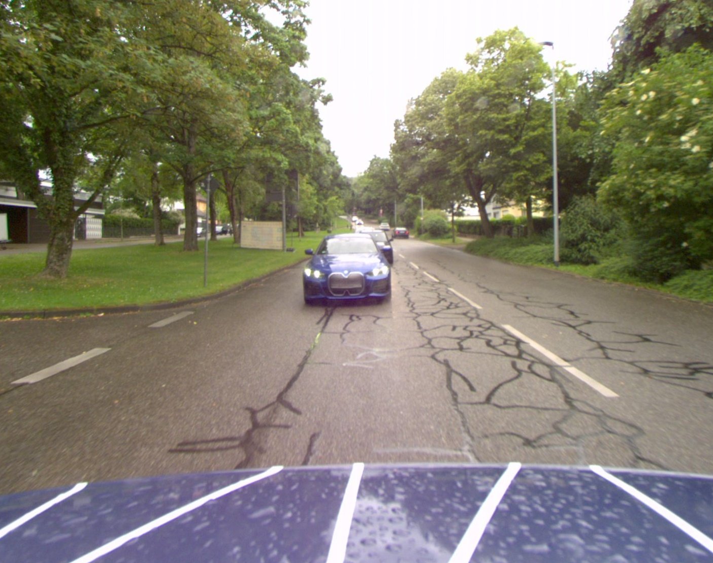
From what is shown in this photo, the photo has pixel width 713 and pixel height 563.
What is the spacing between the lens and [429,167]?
1057 inches

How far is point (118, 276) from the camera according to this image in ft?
48.3

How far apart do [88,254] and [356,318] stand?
1796 cm

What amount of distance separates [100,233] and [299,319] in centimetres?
4629

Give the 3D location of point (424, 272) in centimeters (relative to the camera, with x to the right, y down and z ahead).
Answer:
(256, -37, 1673)

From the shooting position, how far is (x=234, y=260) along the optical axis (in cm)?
2130

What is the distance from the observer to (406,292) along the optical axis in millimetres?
11873

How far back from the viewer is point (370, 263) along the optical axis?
981 cm

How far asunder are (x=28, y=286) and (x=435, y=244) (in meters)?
29.8

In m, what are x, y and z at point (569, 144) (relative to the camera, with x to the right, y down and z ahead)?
(10.80, -6.87, 22.46)

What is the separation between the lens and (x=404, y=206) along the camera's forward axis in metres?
74.5

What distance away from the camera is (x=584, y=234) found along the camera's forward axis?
17.1m

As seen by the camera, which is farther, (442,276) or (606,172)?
(606,172)

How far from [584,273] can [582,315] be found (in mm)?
7838

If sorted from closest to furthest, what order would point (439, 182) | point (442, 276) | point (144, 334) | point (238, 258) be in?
point (144, 334), point (442, 276), point (238, 258), point (439, 182)

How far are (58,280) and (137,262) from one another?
6.87 meters

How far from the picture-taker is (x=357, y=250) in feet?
39.3

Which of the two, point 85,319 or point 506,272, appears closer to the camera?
point 85,319

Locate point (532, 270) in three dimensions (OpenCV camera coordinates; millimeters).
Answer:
(6738, -441, 17432)

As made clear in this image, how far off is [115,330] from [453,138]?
2358 centimetres

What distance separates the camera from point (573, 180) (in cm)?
2451

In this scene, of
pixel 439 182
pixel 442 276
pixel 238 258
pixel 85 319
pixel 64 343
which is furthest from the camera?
pixel 439 182

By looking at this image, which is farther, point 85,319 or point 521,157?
point 521,157
